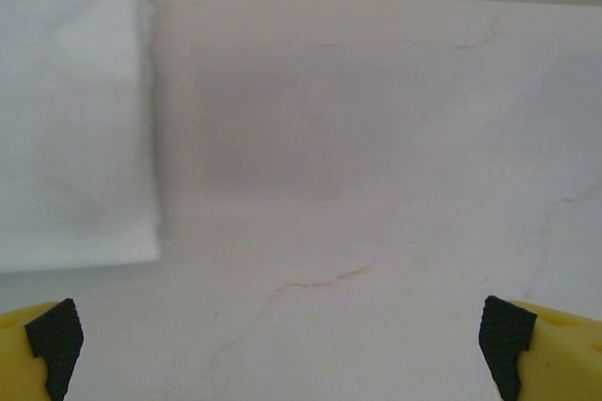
Compared with the fingertips, the folded white t-shirt near (43, 120) sits off to the side by 148 mm to the left.
Depth-wise, along the approach, the folded white t-shirt near (43, 120) lies in front of the fingers by 176 mm.
